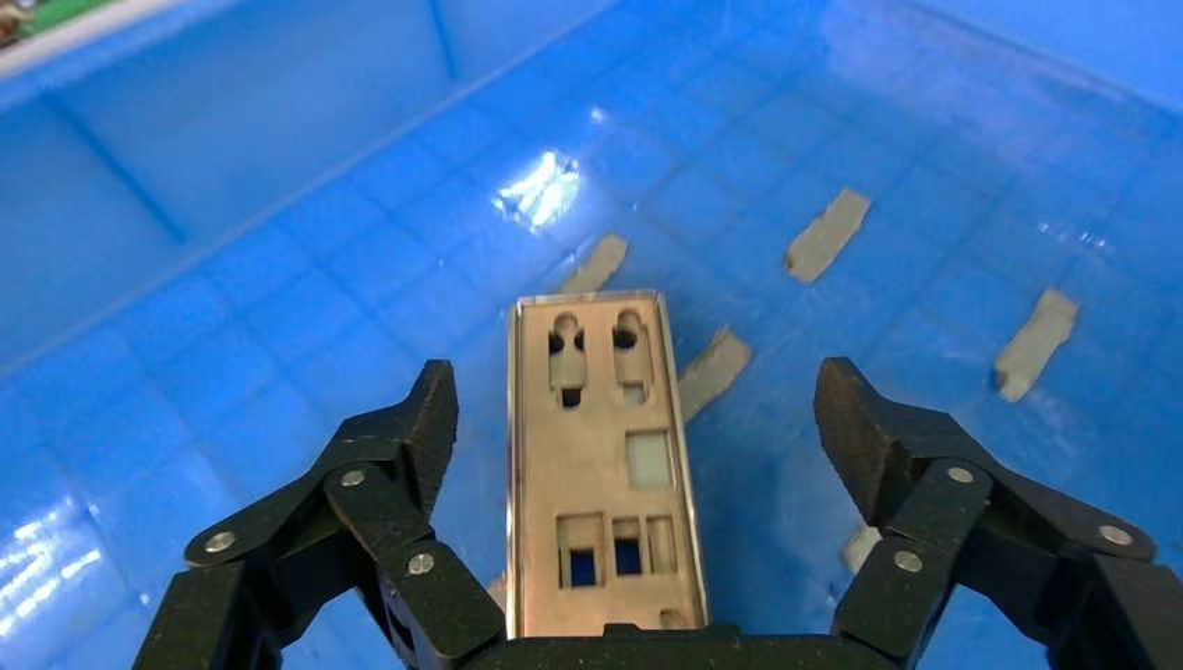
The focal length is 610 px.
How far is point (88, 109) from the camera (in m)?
0.181
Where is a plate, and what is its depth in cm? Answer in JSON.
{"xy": [601, 475], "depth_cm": 16.2}
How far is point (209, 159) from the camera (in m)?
0.213
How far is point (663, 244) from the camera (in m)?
0.225
